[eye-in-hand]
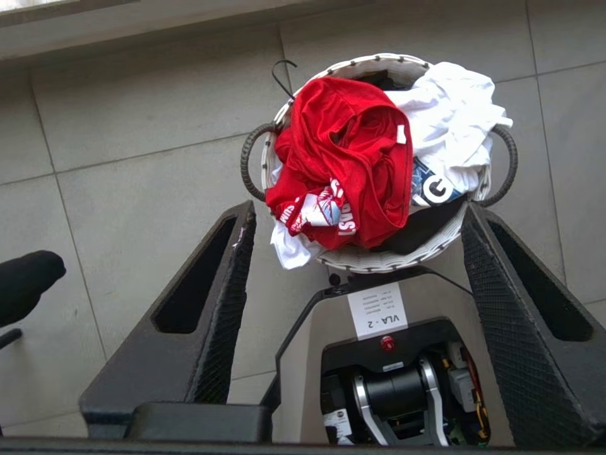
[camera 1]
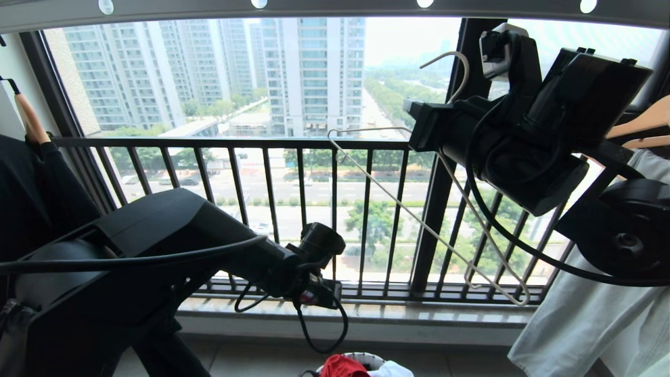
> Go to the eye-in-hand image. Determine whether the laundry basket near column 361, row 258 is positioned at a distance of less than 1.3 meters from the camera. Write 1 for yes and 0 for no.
1
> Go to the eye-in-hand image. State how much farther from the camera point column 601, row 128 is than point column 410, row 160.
0.378 meters
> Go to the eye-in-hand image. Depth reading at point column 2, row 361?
1.141 meters
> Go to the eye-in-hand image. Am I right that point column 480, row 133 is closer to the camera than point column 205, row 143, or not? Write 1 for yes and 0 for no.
1
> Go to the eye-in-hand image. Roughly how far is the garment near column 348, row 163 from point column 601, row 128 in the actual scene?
0.828 meters
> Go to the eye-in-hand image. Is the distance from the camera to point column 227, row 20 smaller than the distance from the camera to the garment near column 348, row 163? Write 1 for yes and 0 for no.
0
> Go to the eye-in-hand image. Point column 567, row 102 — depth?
1.019 meters
